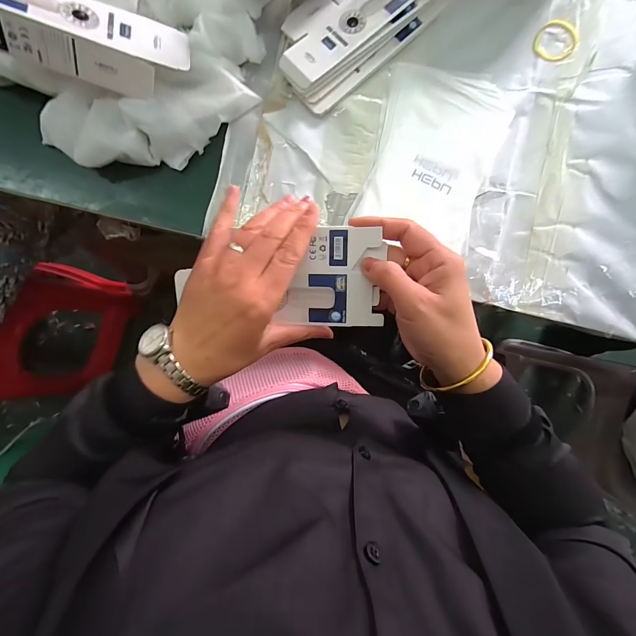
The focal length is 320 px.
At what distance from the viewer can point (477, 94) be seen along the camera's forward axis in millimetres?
379

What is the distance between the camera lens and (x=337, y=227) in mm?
280

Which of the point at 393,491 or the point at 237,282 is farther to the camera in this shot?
the point at 237,282

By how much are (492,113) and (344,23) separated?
0.645 ft

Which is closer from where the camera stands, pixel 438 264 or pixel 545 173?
pixel 438 264

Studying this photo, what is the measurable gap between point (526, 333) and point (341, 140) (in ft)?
3.775

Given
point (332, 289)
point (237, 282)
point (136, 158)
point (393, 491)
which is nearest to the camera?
point (393, 491)

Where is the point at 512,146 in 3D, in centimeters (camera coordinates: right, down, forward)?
(22.5, -19.8, 37.5)

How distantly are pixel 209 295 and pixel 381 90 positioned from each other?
1.045 feet

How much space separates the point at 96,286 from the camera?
0.980m

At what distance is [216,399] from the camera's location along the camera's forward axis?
1.052ft

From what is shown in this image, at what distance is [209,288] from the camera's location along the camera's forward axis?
25.6cm

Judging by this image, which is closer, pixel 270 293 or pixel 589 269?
pixel 270 293

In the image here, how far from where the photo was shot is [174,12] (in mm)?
345

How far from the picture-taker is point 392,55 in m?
0.376

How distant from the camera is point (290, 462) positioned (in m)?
0.228

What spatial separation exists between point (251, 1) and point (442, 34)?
22.1 centimetres

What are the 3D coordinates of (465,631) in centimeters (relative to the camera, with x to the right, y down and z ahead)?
(7.1, 15.2, 15.7)

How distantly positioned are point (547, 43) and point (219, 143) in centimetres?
40.2

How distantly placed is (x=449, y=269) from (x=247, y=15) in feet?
1.175

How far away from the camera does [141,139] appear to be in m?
0.358

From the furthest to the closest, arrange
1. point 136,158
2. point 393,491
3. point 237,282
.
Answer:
1. point 136,158
2. point 237,282
3. point 393,491

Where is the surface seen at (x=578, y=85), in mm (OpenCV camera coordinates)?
(304, -271, 378)
